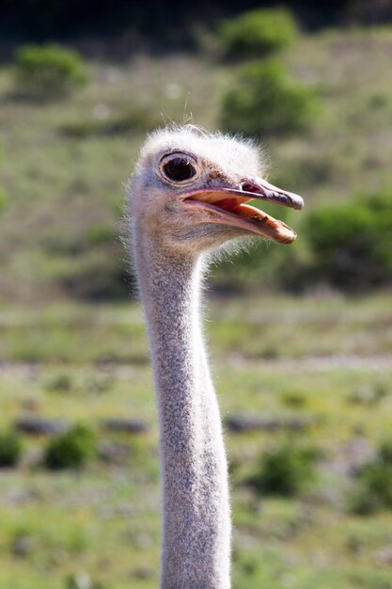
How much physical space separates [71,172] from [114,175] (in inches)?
43.1

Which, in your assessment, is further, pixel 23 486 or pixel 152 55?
pixel 152 55

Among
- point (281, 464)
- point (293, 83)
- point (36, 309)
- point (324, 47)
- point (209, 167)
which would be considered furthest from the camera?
point (324, 47)

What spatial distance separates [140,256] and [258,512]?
301 inches

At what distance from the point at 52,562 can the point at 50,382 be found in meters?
6.80

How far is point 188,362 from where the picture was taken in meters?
3.24

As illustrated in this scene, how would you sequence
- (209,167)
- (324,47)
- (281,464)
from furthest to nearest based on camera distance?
(324,47) > (281,464) > (209,167)

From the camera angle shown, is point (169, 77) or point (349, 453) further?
point (169, 77)

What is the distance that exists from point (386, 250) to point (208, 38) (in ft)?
70.8

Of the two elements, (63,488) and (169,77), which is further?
(169,77)

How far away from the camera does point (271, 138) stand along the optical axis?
110 ft

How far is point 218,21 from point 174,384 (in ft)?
147

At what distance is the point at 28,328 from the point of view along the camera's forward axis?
20266 mm

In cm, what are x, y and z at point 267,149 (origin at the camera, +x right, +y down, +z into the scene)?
(19, -38, 384)

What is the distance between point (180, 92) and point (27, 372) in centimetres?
2181

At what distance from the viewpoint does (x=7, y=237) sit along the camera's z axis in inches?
1067

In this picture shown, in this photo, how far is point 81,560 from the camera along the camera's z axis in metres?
9.66

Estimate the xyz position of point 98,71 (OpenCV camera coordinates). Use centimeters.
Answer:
(-285, -649, 4231)

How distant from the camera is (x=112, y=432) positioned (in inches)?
523

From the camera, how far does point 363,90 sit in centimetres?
3784

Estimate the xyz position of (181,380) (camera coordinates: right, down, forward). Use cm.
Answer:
(-3, 19, 321)

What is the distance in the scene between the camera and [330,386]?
1588cm

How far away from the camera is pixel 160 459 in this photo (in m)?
3.20
